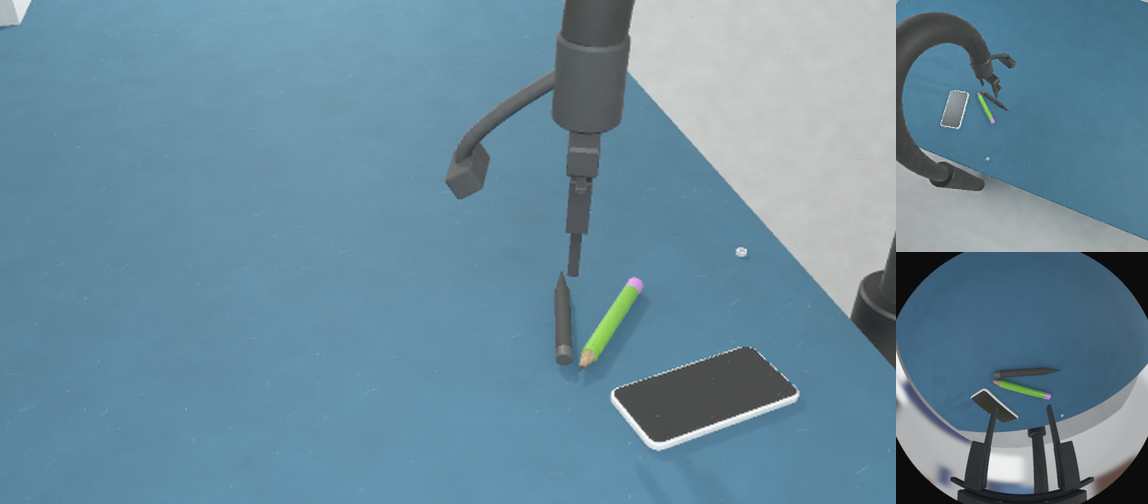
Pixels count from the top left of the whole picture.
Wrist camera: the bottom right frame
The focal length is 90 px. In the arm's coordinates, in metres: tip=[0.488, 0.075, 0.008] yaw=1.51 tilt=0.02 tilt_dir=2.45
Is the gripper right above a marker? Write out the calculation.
Marker: pixel (1023, 372)
Going straight down, the gripper lands at: (1022, 376)
Gap right in the picture ≈ 0.004 m
Gap up in the picture ≈ 0.010 m
Picture right, in the arm's axes = (cos(yaw), sin(yaw)) = (cos(1.51), sin(1.51)) = (0.061, 0.998)
Picture up, in the arm's axes = (-sin(yaw), cos(yaw)) = (-0.998, 0.061)
Move = gap right · picture right + gap up · picture up = 0.004 · (0.061, 0.998) + 0.010 · (-0.998, 0.061) = (-0.010, 0.005) m
Goal = tip + move = (0.488, 0.075) + (-0.010, 0.005) = (0.478, 0.080) m
Length of the move = √((-0.010)² + 0.005²) = 0.011 m
Lined up (within 0.02 m)? 0.011 < 0.02, so yes
